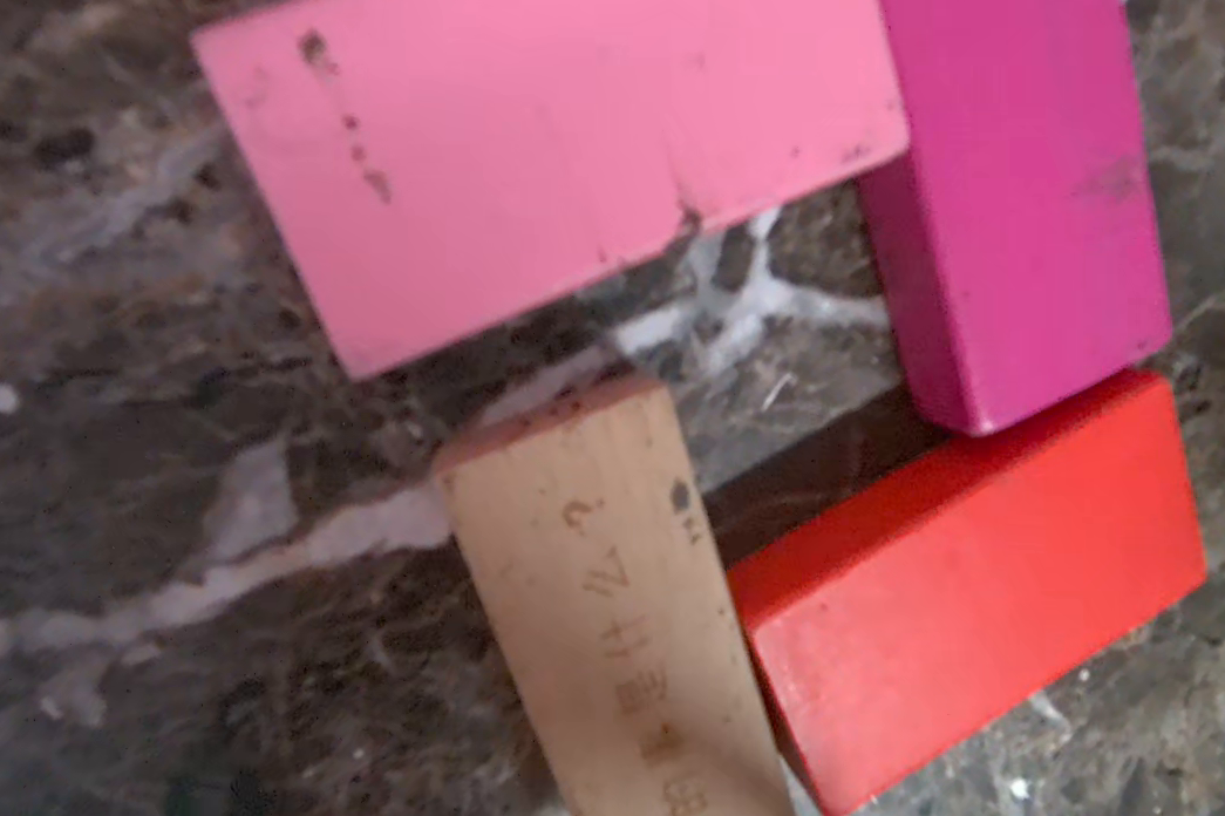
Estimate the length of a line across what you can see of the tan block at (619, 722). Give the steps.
Actual size ≈ 2.5 cm
Edge pixels: (542, 748), (755, 677)
Size in the image = √((755 − 542)² + (748 − 677)²) = 225 px
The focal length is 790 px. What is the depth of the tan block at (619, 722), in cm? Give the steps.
Distance from the camera = focal length × actual size / size in the image = 790 × 2.5 / 225 = 8.8 cm
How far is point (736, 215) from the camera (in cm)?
7.8
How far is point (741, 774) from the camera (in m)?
0.093
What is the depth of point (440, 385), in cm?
8.8
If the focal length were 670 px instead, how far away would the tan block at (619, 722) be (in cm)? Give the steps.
Distance from the camera = focal length × actual size / size in the image = 670 × 2.5 / 225 = 7.4 cm
